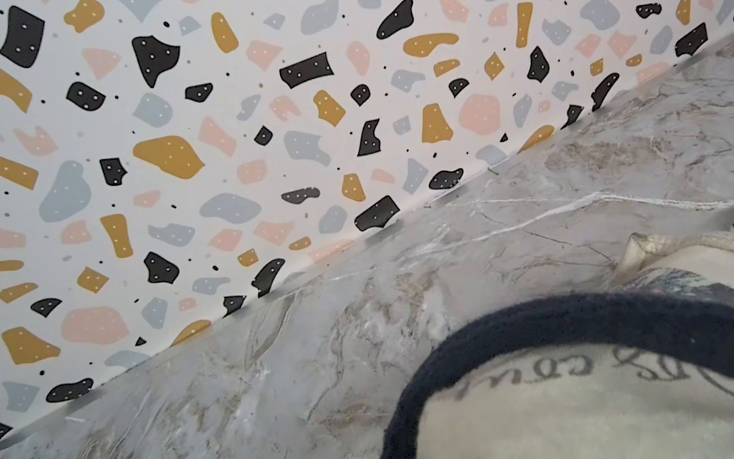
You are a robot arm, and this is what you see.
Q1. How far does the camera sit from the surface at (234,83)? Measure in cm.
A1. 52.8

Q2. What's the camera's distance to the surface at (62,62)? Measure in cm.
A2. 47.7

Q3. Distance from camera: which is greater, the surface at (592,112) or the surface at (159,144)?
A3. surface at (592,112)

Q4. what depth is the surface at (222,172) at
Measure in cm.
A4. 56.9

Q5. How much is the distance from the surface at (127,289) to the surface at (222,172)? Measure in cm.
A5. 16.1

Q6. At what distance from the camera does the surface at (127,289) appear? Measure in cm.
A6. 60.2

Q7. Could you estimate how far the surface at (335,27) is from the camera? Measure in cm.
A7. 52.9

